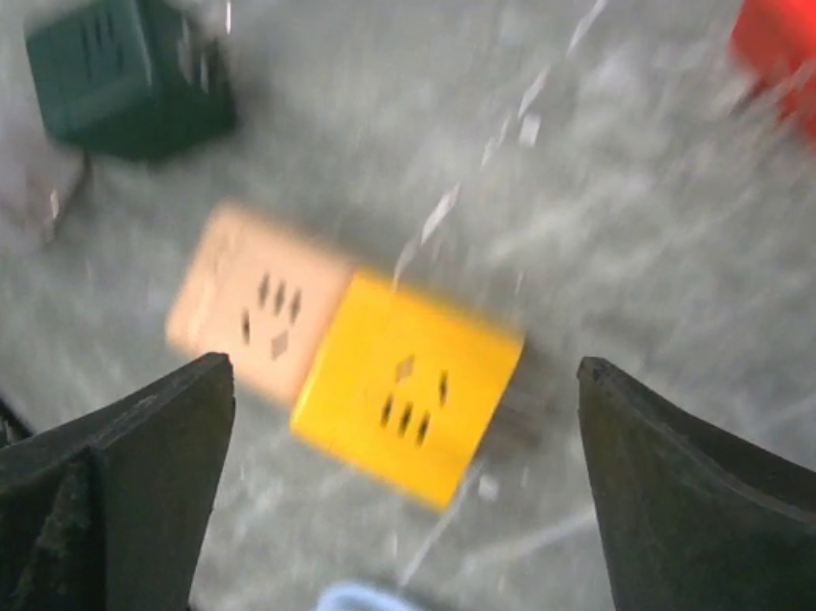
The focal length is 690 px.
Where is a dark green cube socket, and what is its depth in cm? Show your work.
Pixel: (134, 98)
Endpoints: (40, 109), (216, 45)
Size in the image = sqrt((216 - 40)**2 + (109 - 45)**2) = 187 px
True size ~ 7.6 cm
Distance = focal length * true size / size in the image = 690 * 7.6 / 187 = 28.0 cm
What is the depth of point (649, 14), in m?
0.262
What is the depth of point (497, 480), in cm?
27.1
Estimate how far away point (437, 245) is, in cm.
28.1
